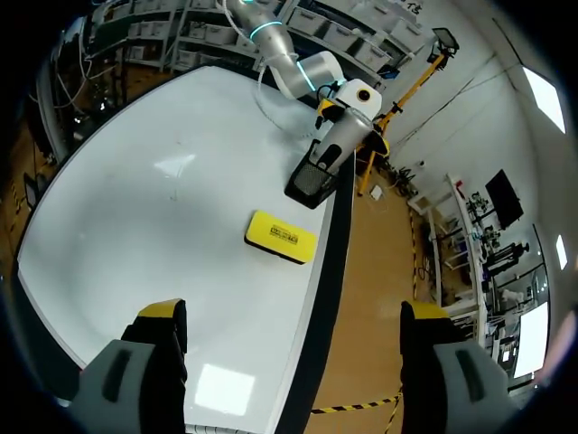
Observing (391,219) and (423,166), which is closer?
(391,219)

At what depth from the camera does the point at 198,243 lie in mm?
254

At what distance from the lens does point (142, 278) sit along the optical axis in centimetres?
19.2

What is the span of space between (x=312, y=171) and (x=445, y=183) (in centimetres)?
320.2

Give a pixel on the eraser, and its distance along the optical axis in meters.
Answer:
(281, 237), 0.292 meters

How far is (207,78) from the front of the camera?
1.474ft

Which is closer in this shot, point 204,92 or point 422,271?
point 204,92

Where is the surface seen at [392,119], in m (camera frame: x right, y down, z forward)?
(1.252, -1.284, 1.934)

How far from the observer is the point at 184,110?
0.352m

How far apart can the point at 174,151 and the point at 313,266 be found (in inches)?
13.38

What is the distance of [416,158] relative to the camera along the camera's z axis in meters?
2.228

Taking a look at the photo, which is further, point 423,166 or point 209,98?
point 423,166

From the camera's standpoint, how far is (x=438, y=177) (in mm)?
2306

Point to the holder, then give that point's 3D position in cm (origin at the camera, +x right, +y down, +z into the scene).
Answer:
(309,183), at (2.7, -6.3, 32.1)

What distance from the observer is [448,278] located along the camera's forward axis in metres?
2.059

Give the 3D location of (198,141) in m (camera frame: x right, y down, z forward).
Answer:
(-0.196, -0.163, 0.332)

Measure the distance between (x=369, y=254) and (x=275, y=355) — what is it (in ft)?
4.798

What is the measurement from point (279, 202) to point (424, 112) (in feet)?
8.244

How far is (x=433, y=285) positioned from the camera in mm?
1791
